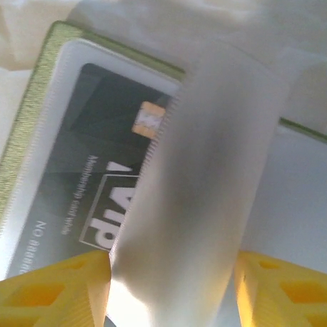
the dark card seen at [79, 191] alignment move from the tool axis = left 3 centimetres, up 2 centimetres
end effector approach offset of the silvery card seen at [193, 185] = 1 centimetre
